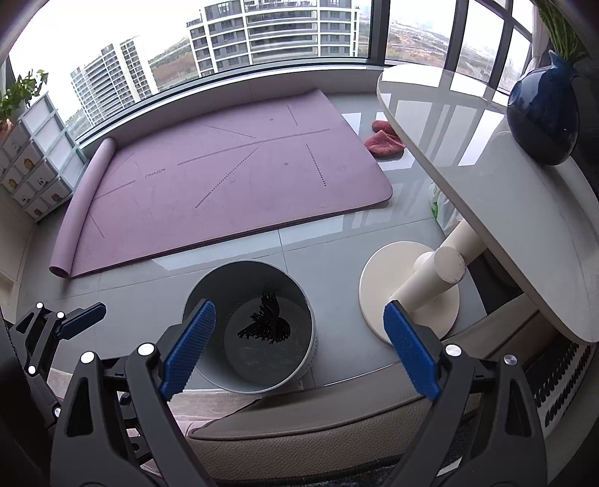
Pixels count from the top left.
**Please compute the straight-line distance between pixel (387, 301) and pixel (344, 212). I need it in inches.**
About 13.3 in.

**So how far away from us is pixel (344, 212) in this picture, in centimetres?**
That's 78.2 cm.

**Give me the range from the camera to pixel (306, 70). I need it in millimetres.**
The camera is 1140 mm from pixel (306, 70).

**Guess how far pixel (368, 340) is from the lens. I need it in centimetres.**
It's about 56.3 cm away.

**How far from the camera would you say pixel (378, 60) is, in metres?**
1.207 m or so.

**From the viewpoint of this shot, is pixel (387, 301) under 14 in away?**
no

